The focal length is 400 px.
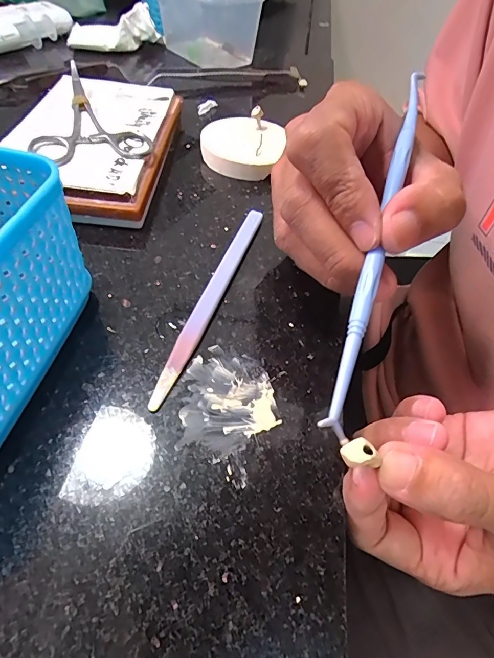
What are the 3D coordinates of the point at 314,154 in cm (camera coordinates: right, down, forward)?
(2.3, -6.0, 13.7)

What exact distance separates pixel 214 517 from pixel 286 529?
25 millimetres

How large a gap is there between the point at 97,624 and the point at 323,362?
0.12 m

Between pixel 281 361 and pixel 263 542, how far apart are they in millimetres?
75

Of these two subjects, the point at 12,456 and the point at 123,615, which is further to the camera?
the point at 12,456

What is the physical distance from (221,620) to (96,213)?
0.20 meters

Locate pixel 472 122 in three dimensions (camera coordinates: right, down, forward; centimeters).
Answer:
(15.9, -14.6, 28.0)

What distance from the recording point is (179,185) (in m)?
0.26

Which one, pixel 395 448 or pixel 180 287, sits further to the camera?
pixel 180 287

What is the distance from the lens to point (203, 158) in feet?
0.93

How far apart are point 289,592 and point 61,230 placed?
0.497 ft

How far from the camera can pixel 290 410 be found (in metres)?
0.17

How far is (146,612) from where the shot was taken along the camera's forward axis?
118mm

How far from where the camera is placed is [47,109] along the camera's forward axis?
315mm

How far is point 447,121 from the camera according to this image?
32.6 cm

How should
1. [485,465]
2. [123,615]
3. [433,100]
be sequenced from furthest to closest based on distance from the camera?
[433,100]
[485,465]
[123,615]

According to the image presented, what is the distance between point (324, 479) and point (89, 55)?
45.1 cm

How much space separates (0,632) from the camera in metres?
0.11

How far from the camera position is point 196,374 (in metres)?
0.17

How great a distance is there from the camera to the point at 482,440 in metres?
0.18

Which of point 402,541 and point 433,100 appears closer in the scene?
point 402,541

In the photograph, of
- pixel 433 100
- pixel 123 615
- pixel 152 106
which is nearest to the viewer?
pixel 123 615

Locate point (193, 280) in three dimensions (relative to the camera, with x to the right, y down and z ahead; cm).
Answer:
(-2.8, -2.6, 20.8)
